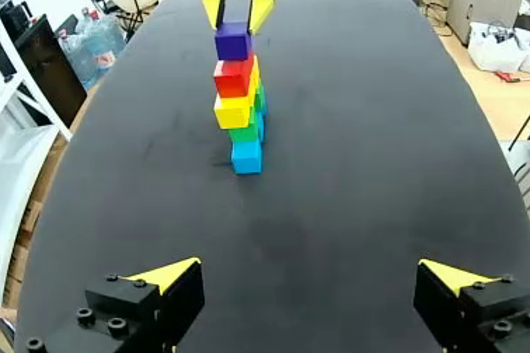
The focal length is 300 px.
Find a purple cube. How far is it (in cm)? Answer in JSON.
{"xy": [233, 37], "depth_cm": 26.8}
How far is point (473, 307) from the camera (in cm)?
6.3
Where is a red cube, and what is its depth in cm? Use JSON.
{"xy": [230, 73], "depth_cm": 27.8}
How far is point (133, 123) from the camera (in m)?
0.408
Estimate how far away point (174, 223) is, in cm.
31.3
